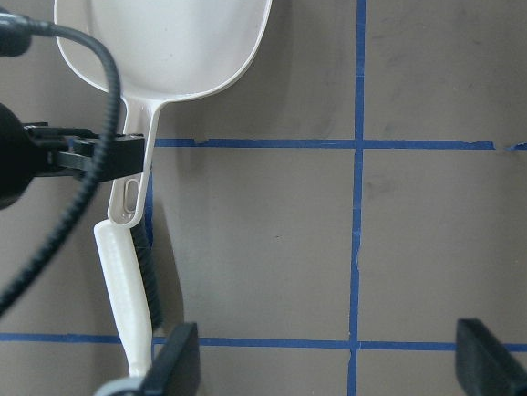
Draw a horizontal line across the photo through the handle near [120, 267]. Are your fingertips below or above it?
below
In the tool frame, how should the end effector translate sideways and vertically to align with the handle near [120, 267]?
left by 19.7 centimeters; down by 6.6 centimeters
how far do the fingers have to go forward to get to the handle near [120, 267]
27.8 centimeters
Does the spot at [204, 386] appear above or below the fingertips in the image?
below
